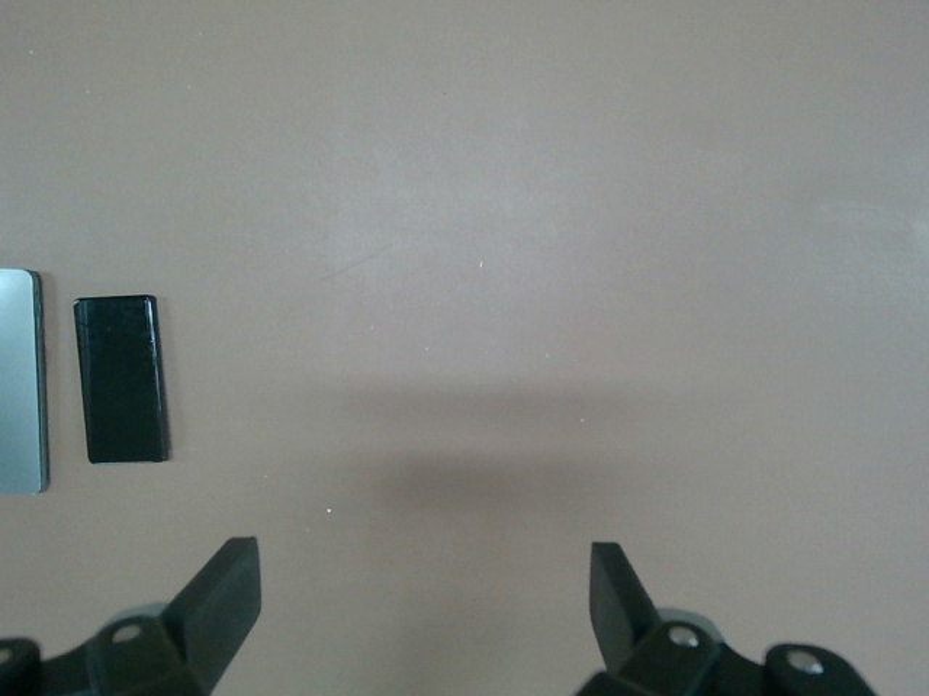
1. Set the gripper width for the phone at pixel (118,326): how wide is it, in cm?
From the image, the width of the phone at pixel (118,326) is estimated at 7.6 cm.
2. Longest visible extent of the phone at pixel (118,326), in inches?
Taking its longest dimension, the phone at pixel (118,326) measures about 6.0 in.
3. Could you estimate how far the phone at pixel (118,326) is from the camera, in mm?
The range from the camera to the phone at pixel (118,326) is 515 mm.
